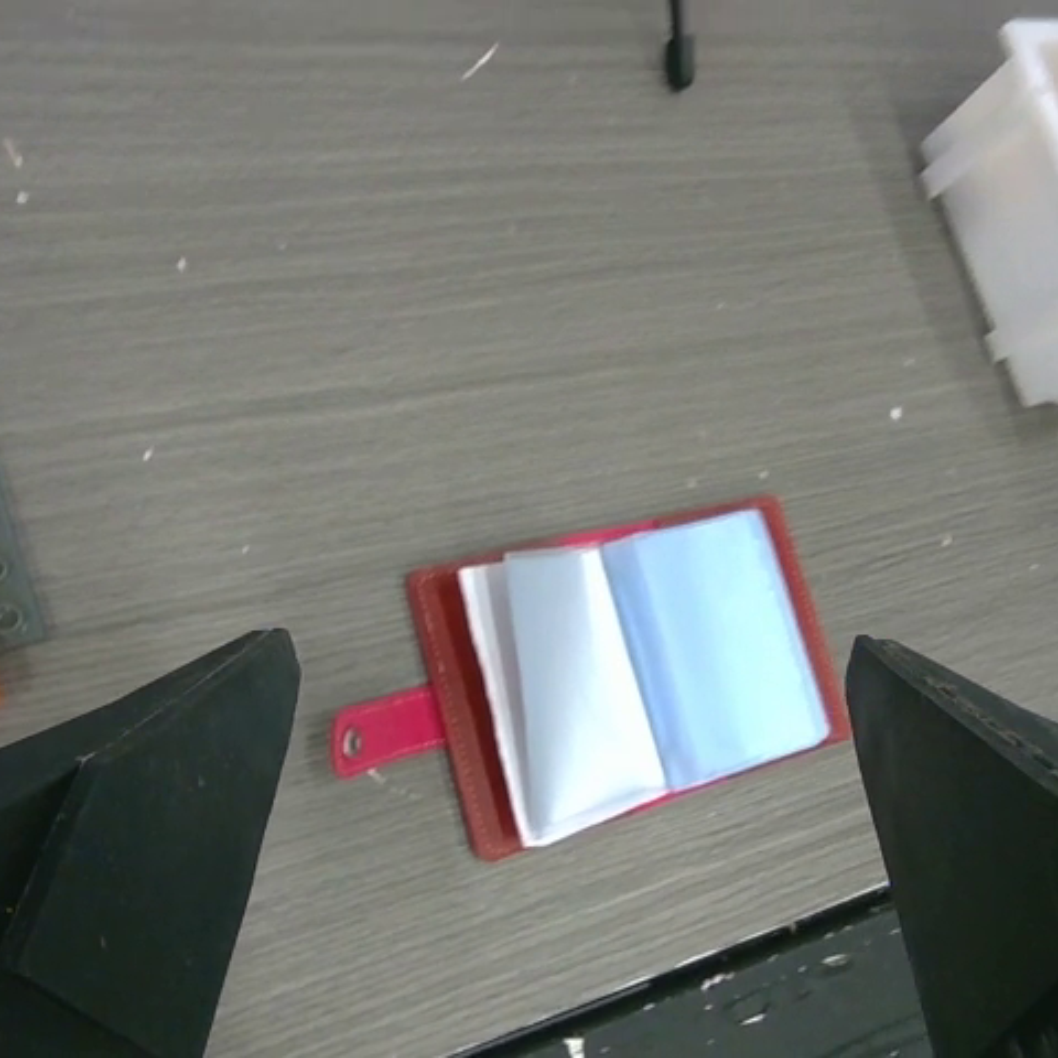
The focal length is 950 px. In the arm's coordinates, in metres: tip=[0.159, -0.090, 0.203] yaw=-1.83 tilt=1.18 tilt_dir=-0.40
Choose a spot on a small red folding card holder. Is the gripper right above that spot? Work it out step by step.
Small red folding card holder: pixel (426, 717)
Where the gripper would land: (385, 735)
Gap right in the image: about 0.014 m
Gap up in the image: about 0.007 m
Image right, in the arm's axes = (cos(yaw), sin(yaw)) = (cos(-1.83), sin(-1.83)) = (-0.256, -0.967)
Image up, in the arm's axes = (-sin(yaw), cos(yaw)) = (0.967, -0.256)
Move = gap right * image right + gap up * image up = 0.014 * (-0.256, -0.967) + 0.007 * (0.967, -0.256) = (0.003, -0.015) m
New position = tip + move = (0.159, -0.090) + (0.003, -0.015) = (0.162, -0.105) m
Distance to move = sqrt(0.003^2 + (-0.015)^2) = 0.015 m
Lined up (within 0.02 m)? 0.015 < 0.02, so yes
